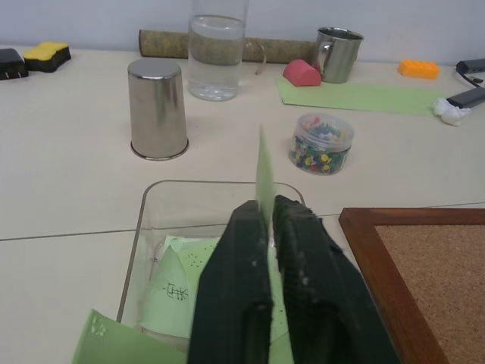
Quick check: width of the small round jar at (322,143)?
Answer: 0.059 metres
At what distance from the camera does the small round jar at (322,143) appear?
Answer: 0.298 metres
Work out how far the steel cup at (157,108) is from the camera's viewpoint.
Answer: 0.277 metres
How far do you reckon the steel cup at (157,108) is from the small round jar at (322,143)?
Answer: 0.164 metres
